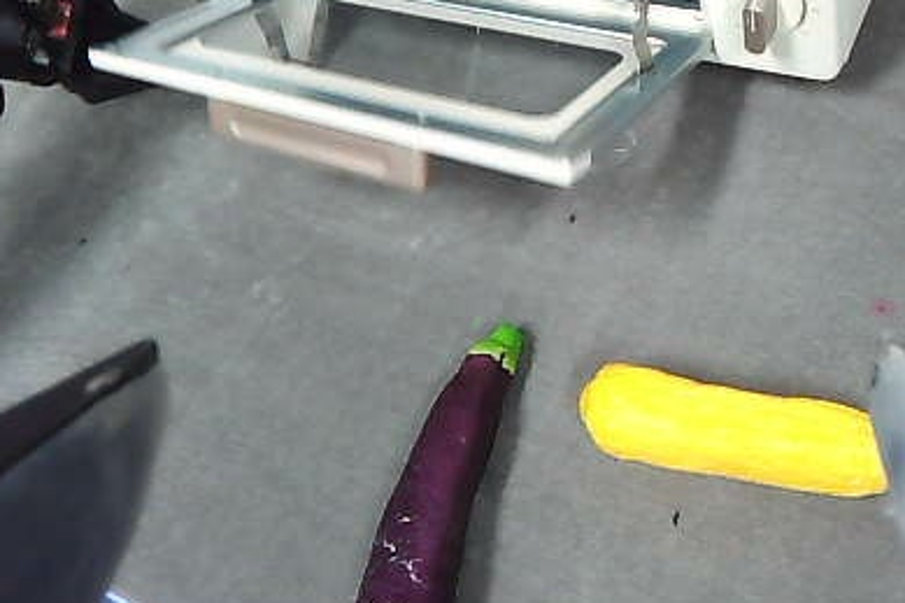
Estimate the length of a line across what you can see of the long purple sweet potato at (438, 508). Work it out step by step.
True size ≈ 3.4 cm
Endpoints: (392, 495), (470, 518)
Apparent size = √((470 - 392)² + (518 - 495)²) = 81 px
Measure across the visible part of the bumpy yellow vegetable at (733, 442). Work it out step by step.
True size ≈ 3.6 cm
Endpoints: (727, 478), (743, 388)
Apparent size = √((743 - 727)² + (478 - 388)²) = 91 px
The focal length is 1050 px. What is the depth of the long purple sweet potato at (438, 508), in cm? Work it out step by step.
Distance = focal length × true size / apparent size = 1050 × 3.4 / 81 = 44.1 cm
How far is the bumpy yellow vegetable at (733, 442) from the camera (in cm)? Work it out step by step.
Distance = focal length × true size / apparent size = 1050 × 3.6 / 91 = 41.5 cm
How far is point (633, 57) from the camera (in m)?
0.530
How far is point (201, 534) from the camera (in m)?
0.490
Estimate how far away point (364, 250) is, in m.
0.567
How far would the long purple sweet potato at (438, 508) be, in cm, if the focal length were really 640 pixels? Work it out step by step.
Distance = focal length × true size / apparent size = 640 × 3.4 / 81 = 26.9 cm
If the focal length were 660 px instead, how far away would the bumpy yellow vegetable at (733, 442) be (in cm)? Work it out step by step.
Distance = focal length × true size / apparent size = 660 × 3.6 / 91 = 26.1 cm
